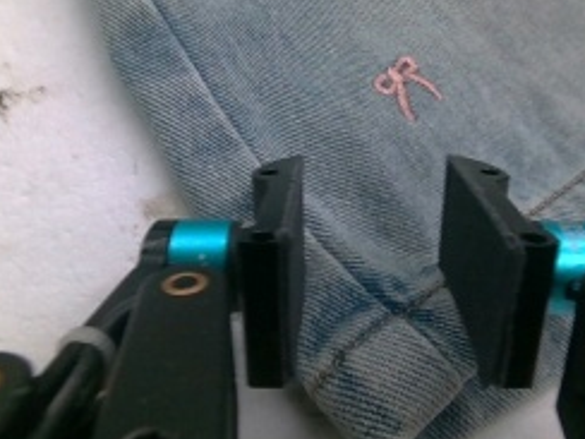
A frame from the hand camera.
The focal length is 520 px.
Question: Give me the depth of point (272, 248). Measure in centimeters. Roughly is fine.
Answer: 7 cm

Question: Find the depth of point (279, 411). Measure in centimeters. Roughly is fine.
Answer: 10 cm

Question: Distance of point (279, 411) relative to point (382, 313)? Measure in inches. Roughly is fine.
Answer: 1 in

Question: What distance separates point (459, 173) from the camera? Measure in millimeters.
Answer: 90 mm

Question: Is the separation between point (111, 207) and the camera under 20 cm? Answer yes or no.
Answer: Yes

